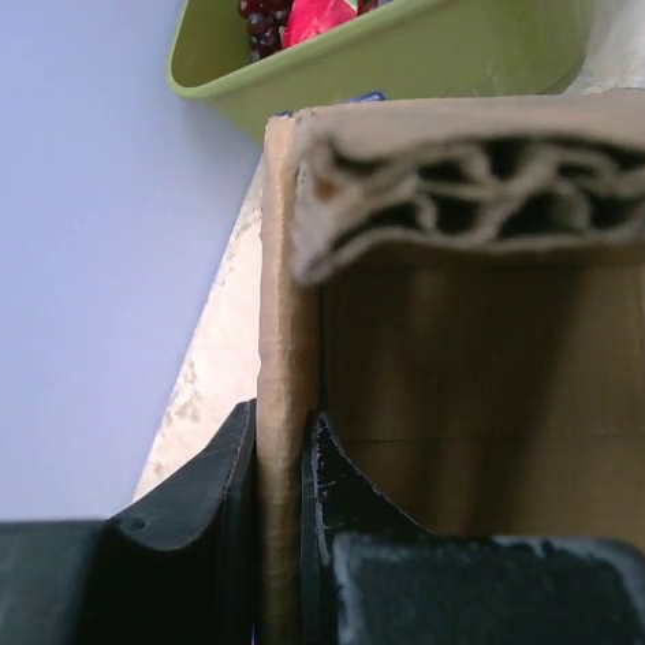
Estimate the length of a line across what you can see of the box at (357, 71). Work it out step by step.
True size ≈ 37.6 cm
Opposite edges: (167, 71), (577, 71)
Size in pixels = 577 − 167 = 410 px
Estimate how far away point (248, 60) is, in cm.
60.6
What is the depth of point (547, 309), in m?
0.294
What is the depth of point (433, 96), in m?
0.458
